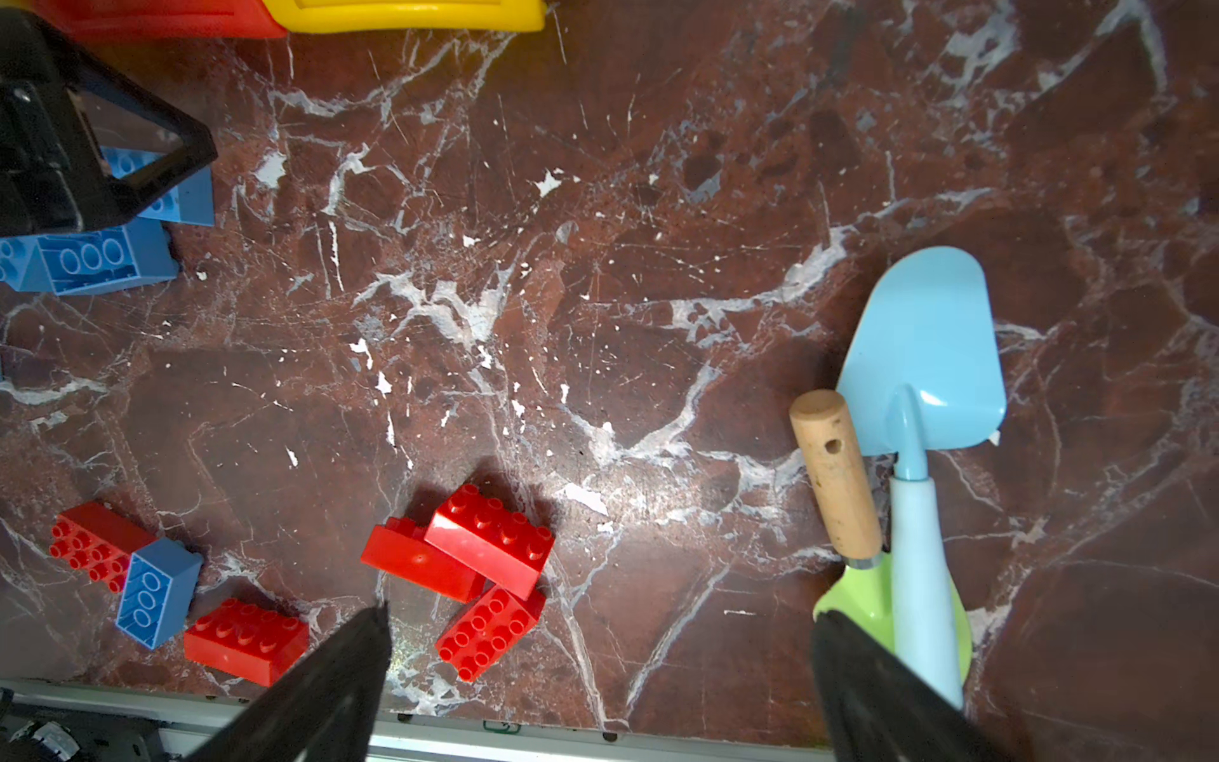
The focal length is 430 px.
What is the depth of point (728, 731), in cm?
26.0
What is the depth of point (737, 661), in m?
0.250
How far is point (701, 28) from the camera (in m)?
0.190
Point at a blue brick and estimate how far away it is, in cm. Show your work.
Location: (162, 575)
Edge pixels: (144, 645), (172, 540)
Span in pixels = √((172 − 144)² + (645 − 540)²) = 109 px
Actual span ≈ 7.3 cm
Distance from the camera = focal length × actual span / span in pixels = 430 × 7.3 / 109 = 28.8 cm
